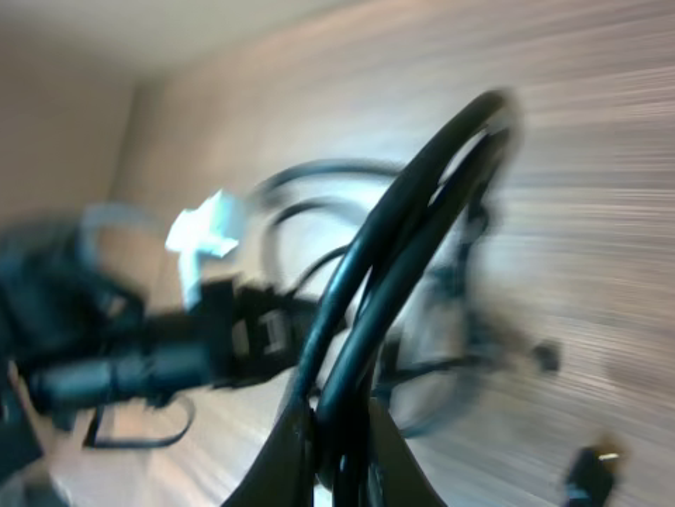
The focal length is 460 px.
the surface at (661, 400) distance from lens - 29 centimeters.
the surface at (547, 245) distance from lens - 35 centimeters.
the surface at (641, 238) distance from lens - 32 centimeters.
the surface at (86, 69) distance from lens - 83 centimeters.
